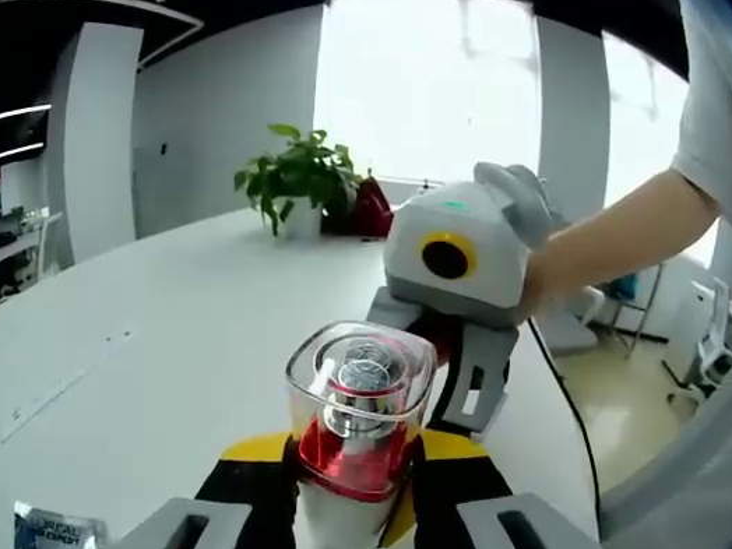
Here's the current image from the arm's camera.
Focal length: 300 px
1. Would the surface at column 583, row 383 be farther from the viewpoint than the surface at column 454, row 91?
no
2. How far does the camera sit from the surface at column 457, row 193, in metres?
0.14 m
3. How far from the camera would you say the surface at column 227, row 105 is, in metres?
2.21 m
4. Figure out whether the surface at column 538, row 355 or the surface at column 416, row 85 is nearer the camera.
the surface at column 538, row 355
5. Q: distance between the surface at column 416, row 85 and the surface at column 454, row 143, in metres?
0.54 m
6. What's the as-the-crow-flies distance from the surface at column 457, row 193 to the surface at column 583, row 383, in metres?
2.05 m
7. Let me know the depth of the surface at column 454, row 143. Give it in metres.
2.02 m
